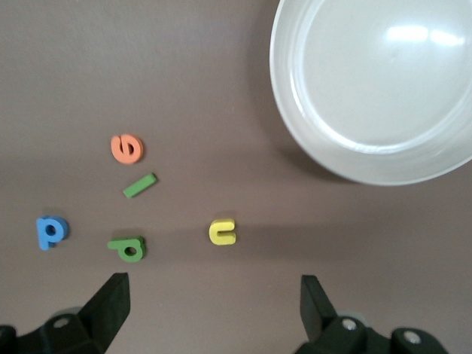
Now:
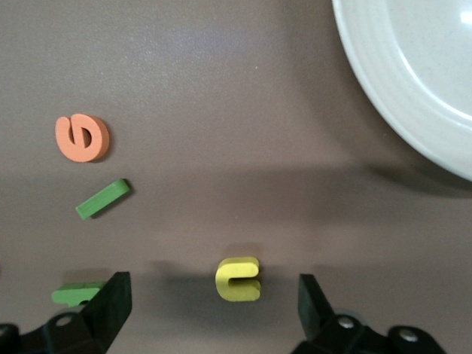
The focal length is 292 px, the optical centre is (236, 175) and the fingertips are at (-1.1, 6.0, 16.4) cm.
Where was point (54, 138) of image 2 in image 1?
[110, 149]
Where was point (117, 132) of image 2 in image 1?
[149, 145]
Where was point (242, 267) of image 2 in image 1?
[225, 224]
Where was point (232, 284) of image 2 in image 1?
[219, 235]
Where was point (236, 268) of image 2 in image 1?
[221, 225]
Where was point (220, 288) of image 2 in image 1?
[212, 237]
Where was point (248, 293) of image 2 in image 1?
[228, 239]
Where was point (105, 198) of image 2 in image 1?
[141, 185]
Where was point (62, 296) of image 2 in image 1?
[114, 244]
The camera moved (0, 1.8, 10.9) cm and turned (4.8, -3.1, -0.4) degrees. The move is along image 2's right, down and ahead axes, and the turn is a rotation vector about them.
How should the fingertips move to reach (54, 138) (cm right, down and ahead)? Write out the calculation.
Same point in image 1: (110, 149)
Lens distortion: small
Without the rotation = (110, 149) rotated by (-4.8, 3.1, 0.4) degrees = (129, 173)
Shift in x = 129 - 54 = 75 px
Pixels from centre = 129 - 236 = -107 px
Depth = (focal length * move right - pixels from centre * move ahead) / shift = (292 * 0 - (-107) * 10.9) / 75 = (0 - (-1166.3)) / 75 = 1166.3 / 75 = 15.6 cm
Right of the camera = (x - centre x) * depth / focal length = (54 - 236) * 15.6 / 292 = -9.7 cm
Down from the camera = (y - centre y) * depth / focal length = (138 - 175) * 15.6 / 292 = -2.0 cm
Offset = (right, down, depth) - fingertips = (-9.7, -2.0, 15.6) - (-1.1, 6.0, 16.4) = (-8.6, -8.0, -0.8) cm
Between the fingers? no
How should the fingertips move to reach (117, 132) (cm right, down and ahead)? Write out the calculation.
Same point in image 1: (149, 145)
Lens distortion: small
Without the rotation = (149, 145) rotated by (-4.8, 3.1, 0.4) degrees = (166, 169)
Shift in x = 166 - 117 = 49 px
Pixels from centre = 166 - 236 = -70 px
Depth = (focal length * move right - pixels from centre * move ahead) / shift = (292 * 0 - (-70) * 10.9) / 49 = (0 - (-763)) / 49 = 763 / 49 = 15.6 cm
Right of the camera = (x - centre x) * depth / focal length = (117 - 236) * 15.6 / 292 = -6.4 cm
Down from the camera = (y - centre y) * depth / focal length = (132 - 175) * 15.6 / 292 = -2.3 cm
Offset = (right, down, depth) - fingertips = (-6.4, -2.3, 15.6) - (-1.1, 6.0, 16.4) = (-5.3, -8.3, -0.8) cm
Between the fingers? no
